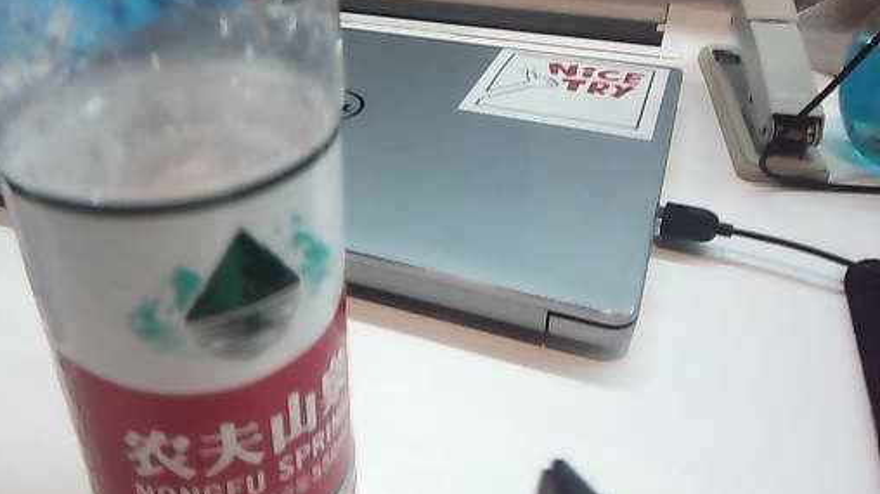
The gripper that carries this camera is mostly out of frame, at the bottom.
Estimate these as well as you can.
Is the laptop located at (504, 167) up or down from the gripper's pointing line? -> It's down.
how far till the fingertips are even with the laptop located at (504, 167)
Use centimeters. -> Estimated 23 cm.
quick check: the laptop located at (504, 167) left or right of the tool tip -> Confirmed: right.
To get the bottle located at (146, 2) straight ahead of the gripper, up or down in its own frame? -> Move up.
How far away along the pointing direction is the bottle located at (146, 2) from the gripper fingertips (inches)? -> Roughly 2 in.
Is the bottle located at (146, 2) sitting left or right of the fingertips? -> Should be left.
